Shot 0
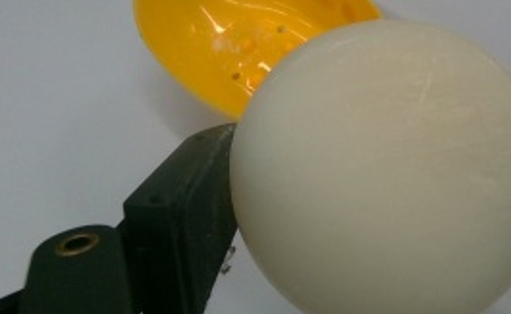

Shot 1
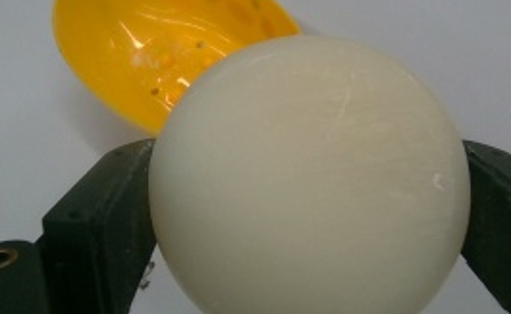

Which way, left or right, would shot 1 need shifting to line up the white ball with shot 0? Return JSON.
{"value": "right"}
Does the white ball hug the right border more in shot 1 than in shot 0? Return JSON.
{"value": "no"}
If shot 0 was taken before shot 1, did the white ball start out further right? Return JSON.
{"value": "yes"}
